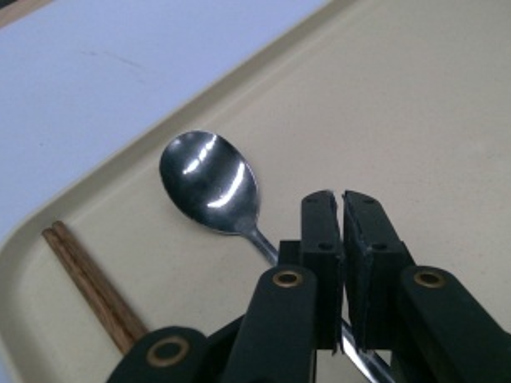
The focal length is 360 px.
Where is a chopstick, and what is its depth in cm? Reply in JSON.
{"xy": [91, 283], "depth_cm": 14.5}
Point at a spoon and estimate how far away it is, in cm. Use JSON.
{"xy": [211, 183], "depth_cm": 15.4}
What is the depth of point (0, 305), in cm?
14.0
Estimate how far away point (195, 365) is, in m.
0.053
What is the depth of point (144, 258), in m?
0.152
